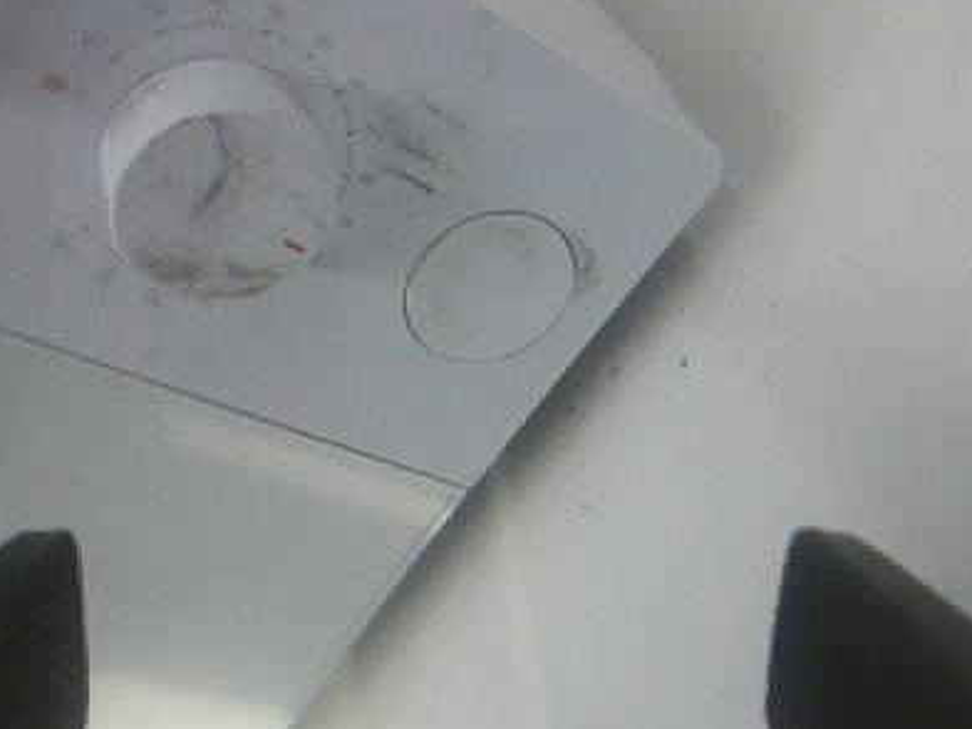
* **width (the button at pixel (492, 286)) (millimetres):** 35
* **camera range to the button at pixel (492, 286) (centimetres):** 24
